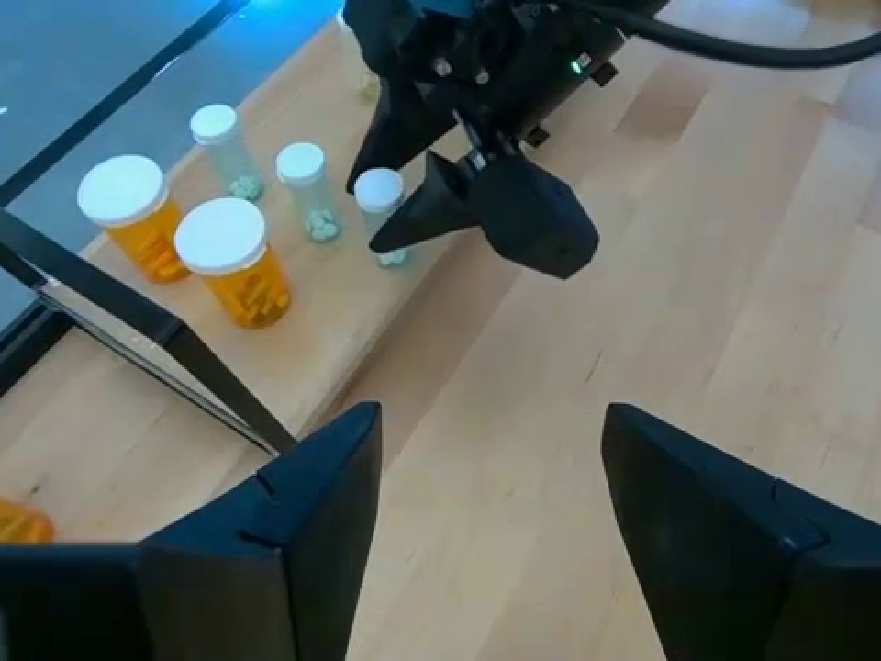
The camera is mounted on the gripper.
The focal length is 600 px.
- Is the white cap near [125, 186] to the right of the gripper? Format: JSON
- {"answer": false}
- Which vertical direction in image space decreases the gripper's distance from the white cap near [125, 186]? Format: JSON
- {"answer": "up"}
